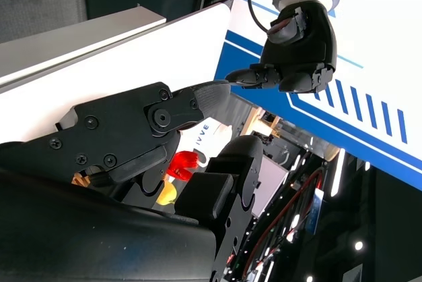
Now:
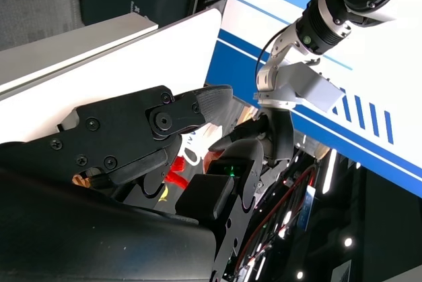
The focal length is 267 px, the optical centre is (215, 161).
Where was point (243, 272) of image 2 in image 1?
[251, 277]
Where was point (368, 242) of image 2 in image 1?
[380, 245]
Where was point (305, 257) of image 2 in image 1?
[315, 261]
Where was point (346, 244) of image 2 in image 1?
[357, 248]
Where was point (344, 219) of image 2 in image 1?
[354, 222]
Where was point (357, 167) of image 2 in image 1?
[366, 169]
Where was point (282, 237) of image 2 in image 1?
[290, 241]
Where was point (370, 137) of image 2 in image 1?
[382, 137]
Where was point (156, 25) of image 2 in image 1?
[164, 19]
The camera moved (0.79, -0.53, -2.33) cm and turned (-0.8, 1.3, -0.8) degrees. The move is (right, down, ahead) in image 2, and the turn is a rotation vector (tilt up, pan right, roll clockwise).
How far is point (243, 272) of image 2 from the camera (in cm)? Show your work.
Match in image 1: (251, 277)
Lens distortion: small
Without the rotation = (251, 277) rotated by (0.8, -1.3, 0.8) degrees = (243, 273)
Disparity in y = 273 - 272 = 1 px, too small to triangulate
Depth ≈ 459.7 cm
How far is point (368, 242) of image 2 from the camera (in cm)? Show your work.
Match in image 1: (380, 245)
Lens distortion: small
Without the rotation = (380, 245) rotated by (0.8, -1.3, 0.8) degrees = (370, 242)
Disparity in x = 370 - 368 = 2 px, too small to triangulate
Depth ≈ 305.3 cm
